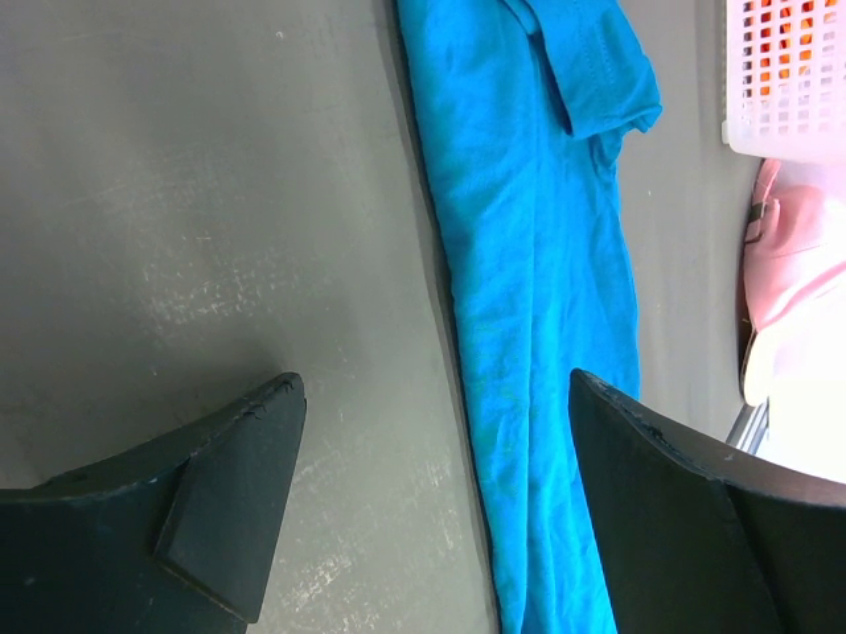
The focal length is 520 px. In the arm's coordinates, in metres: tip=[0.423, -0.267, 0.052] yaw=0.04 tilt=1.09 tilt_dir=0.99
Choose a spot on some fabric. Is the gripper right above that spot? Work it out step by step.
Fabric: at (530, 89)
Spot straight below the gripper: (361, 372)
Error right in the image ≈ 0.063 m
Error up in the image ≈ 0.102 m
Image right, in the arm's axes = (cos(yaw), sin(yaw)) = (cos(0.04), sin(0.04)) = (0.999, 0.040)
Image up, in the arm's axes = (-sin(yaw), cos(yaw)) = (-0.040, 0.999)
Move = error right * image right + error up * image up = 0.063 * (0.999, 0.040) + 0.102 * (-0.040, 0.999) = (0.059, 0.104) m
New position = tip + move = (0.423, -0.267) + (0.059, 0.104) = (0.482, -0.163) m
Distance to move = sqrt(0.059^2 + 0.104^2) = 0.120 m
Lined up (within 0.02 m)? 0.120 >= 0.02, so no
